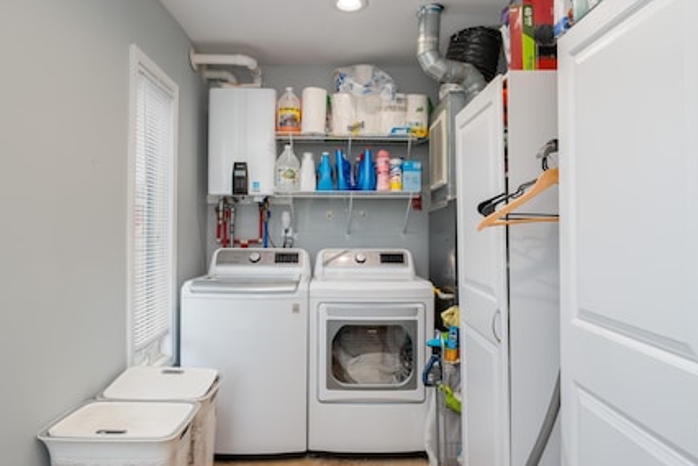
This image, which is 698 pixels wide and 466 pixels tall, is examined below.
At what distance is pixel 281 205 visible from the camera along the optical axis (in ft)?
10.6

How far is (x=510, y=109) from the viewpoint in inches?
60.5

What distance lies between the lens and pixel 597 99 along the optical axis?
1108 millimetres

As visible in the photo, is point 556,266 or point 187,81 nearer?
point 556,266

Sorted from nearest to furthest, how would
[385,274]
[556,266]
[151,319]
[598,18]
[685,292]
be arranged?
1. [685,292]
2. [598,18]
3. [556,266]
4. [151,319]
5. [385,274]

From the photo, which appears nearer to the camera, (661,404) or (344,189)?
(661,404)

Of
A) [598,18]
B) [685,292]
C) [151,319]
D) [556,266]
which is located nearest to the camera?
[685,292]

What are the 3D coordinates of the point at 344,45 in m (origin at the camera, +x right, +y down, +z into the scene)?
(-0.03, -1.20, 2.86)

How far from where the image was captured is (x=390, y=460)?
2.56 metres

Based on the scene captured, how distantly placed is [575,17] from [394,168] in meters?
1.72

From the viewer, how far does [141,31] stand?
6.81ft

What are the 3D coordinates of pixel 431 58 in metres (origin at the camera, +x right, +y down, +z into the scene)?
(0.45, -0.97, 2.49)

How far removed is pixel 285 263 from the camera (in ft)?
9.53

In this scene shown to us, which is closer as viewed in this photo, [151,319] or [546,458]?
[546,458]

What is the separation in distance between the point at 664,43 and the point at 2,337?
1.72 meters

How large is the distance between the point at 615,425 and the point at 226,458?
215 cm

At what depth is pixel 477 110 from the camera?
1810mm

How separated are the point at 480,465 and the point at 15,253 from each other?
1848 mm

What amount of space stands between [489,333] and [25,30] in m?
1.81

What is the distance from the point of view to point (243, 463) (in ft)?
8.26

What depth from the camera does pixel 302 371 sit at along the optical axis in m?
2.53

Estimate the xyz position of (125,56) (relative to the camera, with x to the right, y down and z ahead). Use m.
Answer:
(-0.97, -0.76, 1.92)

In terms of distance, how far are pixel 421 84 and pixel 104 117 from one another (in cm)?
223
